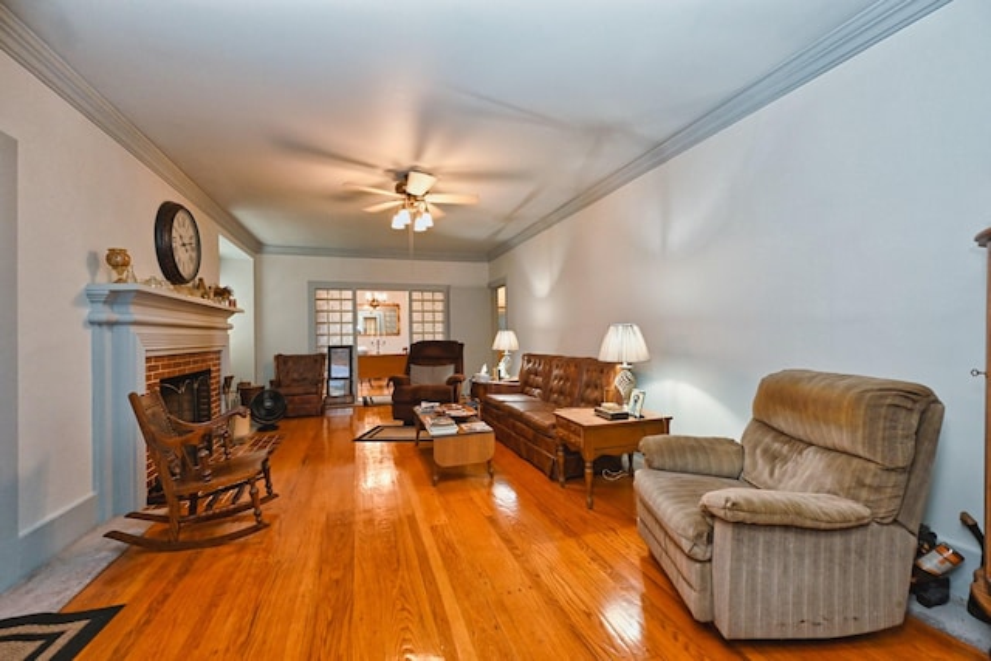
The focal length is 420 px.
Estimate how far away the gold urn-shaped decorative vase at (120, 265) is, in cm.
268.2
